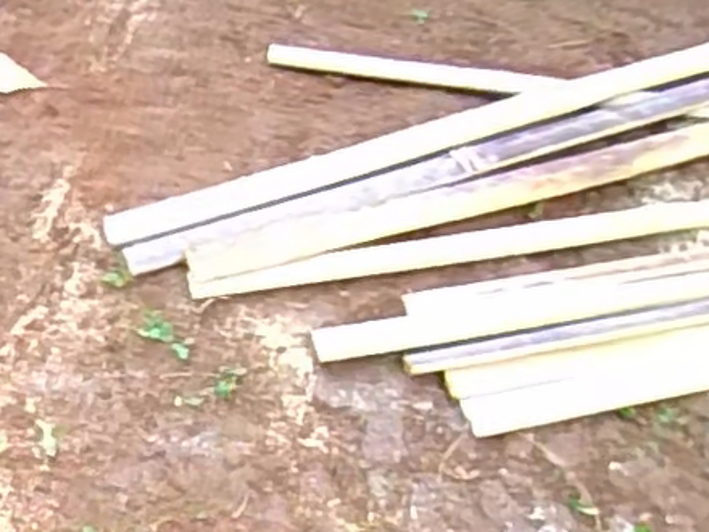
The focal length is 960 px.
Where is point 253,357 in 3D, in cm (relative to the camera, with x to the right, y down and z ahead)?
(-6.7, 6.0, 63.0)

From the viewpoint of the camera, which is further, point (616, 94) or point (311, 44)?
point (311, 44)

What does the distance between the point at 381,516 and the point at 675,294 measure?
259 mm

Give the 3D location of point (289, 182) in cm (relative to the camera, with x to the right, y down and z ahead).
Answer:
(-5.0, -6.3, 73.8)

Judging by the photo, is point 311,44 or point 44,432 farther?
point 311,44

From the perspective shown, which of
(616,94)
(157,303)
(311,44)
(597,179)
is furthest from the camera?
(311,44)

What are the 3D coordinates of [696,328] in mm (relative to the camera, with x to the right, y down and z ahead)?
(220, 41, 637)

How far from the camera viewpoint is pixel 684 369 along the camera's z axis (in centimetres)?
61.5

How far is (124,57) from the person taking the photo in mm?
881

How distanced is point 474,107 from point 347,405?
1.061ft

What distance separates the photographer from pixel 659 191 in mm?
746

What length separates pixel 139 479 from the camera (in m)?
0.56

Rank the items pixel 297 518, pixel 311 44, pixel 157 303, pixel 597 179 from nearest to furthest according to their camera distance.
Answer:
pixel 297 518 → pixel 157 303 → pixel 597 179 → pixel 311 44

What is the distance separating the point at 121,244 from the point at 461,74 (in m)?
0.34

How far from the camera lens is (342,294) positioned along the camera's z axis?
0.66 meters

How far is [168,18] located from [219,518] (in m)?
0.55

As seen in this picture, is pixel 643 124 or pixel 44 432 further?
pixel 643 124

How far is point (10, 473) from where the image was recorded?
0.56 meters

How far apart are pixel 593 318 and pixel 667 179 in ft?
0.56

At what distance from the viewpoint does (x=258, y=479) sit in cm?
55.7

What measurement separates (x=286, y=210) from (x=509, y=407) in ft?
0.75

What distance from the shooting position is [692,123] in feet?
2.58

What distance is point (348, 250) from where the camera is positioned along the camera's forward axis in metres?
0.68
